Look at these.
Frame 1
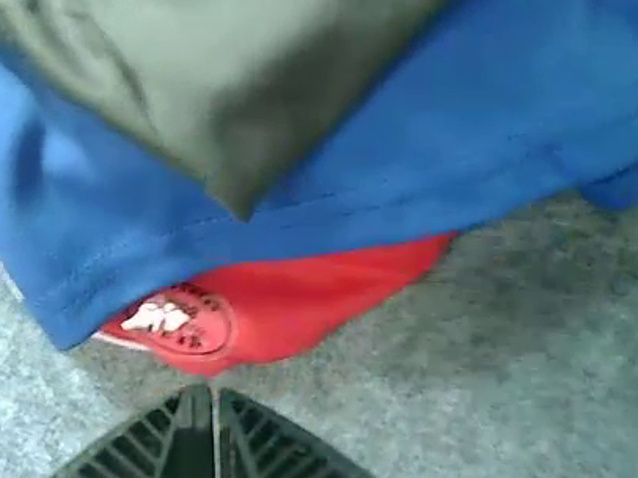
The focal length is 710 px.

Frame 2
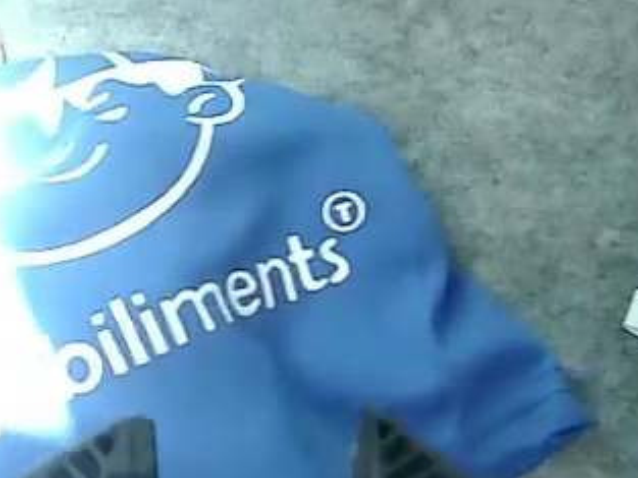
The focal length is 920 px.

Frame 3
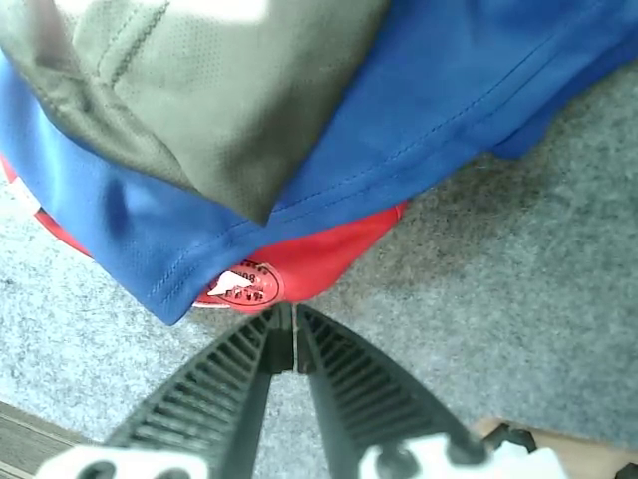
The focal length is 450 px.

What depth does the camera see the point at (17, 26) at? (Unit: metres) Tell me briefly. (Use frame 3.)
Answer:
0.135 metres, roughly.
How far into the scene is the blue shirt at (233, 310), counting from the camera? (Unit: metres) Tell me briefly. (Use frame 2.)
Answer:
0.259 metres from the camera.
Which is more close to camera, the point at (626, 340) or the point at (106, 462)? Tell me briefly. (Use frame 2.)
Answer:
The point at (106, 462) is nearer the lens.
